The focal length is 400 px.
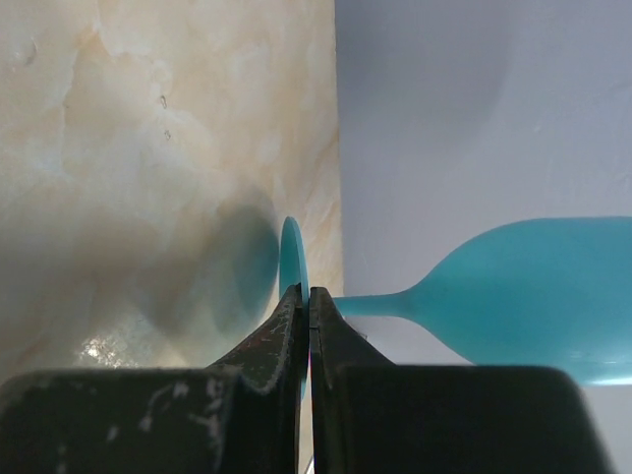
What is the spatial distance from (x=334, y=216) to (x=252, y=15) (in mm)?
154

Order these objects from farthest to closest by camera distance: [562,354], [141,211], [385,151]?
[385,151] > [562,354] > [141,211]

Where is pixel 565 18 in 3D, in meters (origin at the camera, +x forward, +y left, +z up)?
(0.192, -0.122, 0.107)

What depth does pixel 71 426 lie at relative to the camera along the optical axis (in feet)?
0.101

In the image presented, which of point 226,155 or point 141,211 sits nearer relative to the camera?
point 141,211

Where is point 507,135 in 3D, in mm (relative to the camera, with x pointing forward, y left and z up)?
(248, -120, 63)

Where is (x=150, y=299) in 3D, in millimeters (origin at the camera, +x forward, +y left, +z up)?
(119, 49, -19)

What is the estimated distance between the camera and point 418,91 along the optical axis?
0.818ft

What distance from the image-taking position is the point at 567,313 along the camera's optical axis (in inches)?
5.15

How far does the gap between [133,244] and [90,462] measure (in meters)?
0.085

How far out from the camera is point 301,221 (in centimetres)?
21.2

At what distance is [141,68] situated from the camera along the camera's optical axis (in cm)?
9.3

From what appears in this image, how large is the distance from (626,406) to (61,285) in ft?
1.555

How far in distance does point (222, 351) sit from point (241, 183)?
0.240 ft

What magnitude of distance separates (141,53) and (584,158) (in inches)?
9.83

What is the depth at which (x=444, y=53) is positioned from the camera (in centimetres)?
22.7

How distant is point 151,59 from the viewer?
9.4cm

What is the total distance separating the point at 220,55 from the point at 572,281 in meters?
0.134

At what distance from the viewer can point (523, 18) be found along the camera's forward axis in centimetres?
19.9

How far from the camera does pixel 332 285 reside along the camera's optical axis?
1.018 ft

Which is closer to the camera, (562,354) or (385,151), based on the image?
(562,354)

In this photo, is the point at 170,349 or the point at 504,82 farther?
the point at 504,82

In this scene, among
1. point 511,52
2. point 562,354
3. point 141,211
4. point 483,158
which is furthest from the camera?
point 483,158
